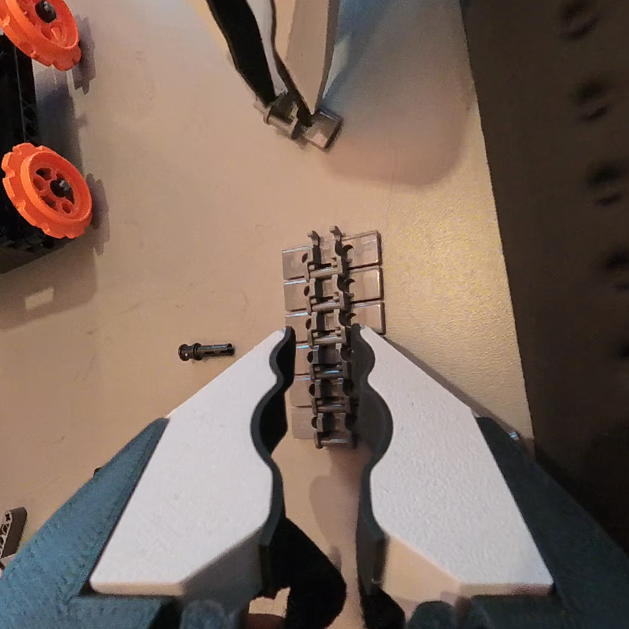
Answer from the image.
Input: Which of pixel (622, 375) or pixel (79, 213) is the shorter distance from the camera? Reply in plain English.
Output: In the comparison between pixel (622, 375) and pixel (79, 213), the closer to the camera is pixel (622, 375).
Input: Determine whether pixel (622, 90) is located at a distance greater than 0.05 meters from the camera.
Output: yes
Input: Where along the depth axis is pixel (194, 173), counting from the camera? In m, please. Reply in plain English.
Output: In camera coordinates, pixel (194, 173) has a depth of 0.201 meters.
